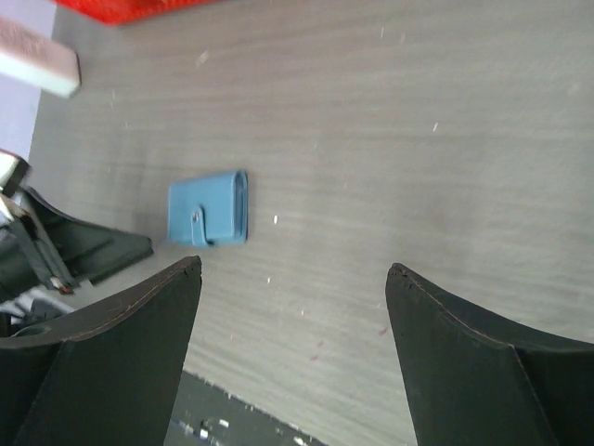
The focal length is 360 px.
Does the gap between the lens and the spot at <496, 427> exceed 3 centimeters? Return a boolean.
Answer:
True
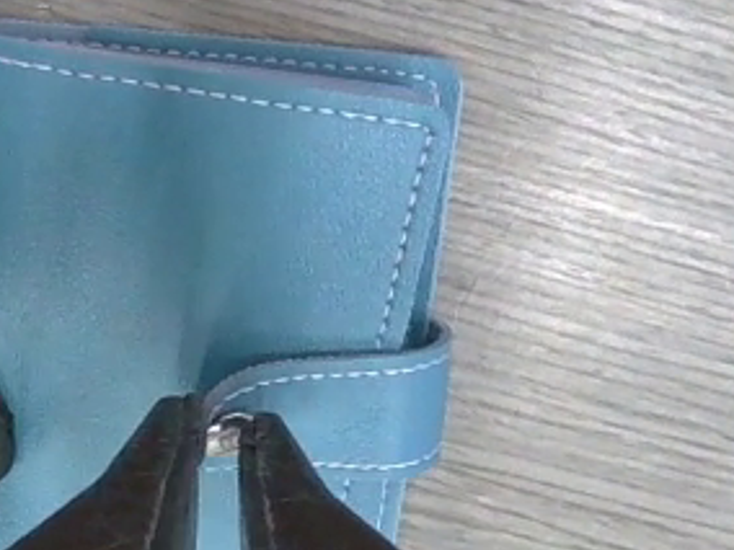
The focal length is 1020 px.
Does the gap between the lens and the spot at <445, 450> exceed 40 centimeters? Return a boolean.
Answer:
False
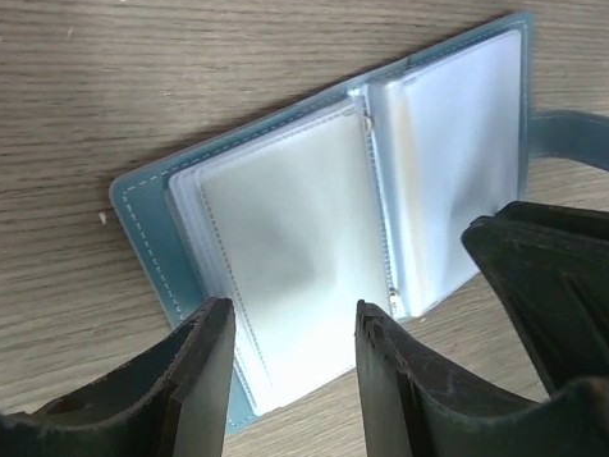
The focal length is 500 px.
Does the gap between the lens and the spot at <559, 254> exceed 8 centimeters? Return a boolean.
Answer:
True
